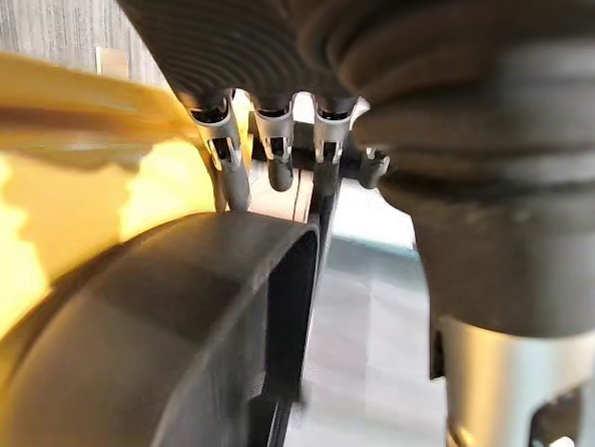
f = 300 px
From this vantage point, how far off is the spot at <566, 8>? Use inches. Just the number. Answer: 1.5
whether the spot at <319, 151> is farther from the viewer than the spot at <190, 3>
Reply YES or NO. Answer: YES
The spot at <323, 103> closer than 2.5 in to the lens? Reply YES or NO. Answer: NO
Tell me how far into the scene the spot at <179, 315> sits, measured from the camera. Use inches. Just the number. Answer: 3.5
